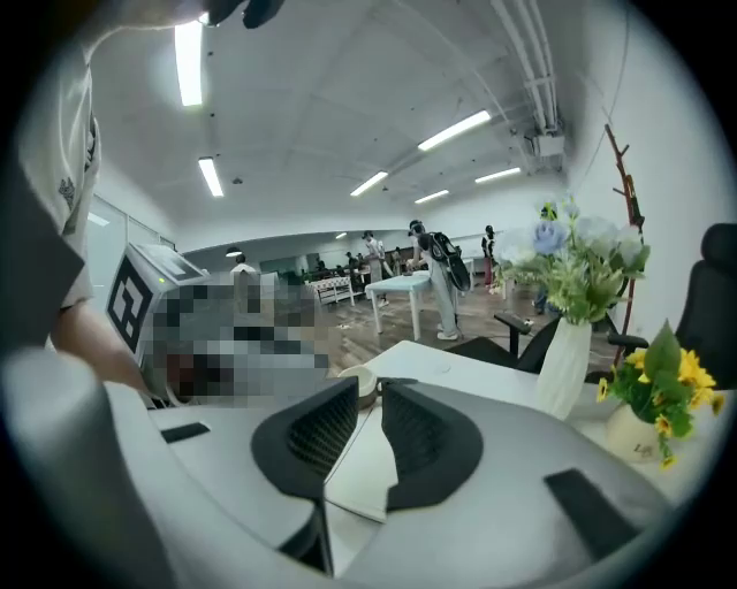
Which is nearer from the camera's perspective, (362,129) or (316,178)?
(362,129)

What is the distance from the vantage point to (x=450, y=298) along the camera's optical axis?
79.87 inches

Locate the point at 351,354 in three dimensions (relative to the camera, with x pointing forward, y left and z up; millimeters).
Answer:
(2141, 232, -823)

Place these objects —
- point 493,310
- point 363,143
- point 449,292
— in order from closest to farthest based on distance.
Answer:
point 449,292 → point 493,310 → point 363,143

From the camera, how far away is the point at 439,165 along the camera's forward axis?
3928mm

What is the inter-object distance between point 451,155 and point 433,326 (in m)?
4.201

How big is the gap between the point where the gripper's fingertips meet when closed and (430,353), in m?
0.488

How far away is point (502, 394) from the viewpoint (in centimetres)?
29.4

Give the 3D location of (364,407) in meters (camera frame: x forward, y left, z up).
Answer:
(0.340, 0.012, -0.258)

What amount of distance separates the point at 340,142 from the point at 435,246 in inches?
119.98

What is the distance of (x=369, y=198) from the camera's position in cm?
508.7

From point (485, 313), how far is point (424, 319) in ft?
3.345

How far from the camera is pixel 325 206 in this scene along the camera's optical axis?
4512mm

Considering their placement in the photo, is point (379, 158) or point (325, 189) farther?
point (325, 189)

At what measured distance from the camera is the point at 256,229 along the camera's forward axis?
3759 mm

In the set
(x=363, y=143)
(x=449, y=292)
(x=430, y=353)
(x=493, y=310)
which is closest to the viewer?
(x=430, y=353)

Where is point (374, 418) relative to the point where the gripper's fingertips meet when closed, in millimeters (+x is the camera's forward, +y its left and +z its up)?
(212, -17, -217)

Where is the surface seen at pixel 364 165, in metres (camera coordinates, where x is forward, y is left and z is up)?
(3.886, 0.140, 3.230)

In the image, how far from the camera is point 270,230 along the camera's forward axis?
3.933 m

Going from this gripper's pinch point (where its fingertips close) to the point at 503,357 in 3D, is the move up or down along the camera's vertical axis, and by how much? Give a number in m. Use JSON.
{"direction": "down", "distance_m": 0.323}

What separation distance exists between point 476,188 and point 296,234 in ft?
18.354

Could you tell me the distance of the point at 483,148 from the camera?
3033mm

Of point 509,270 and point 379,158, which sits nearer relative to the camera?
point 509,270

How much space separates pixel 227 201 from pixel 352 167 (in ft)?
10.751

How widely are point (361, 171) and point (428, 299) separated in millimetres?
3827

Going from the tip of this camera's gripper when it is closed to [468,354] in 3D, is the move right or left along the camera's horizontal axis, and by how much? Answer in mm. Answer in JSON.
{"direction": "right", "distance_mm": 592}

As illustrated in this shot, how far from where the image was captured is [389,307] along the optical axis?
12.318 ft
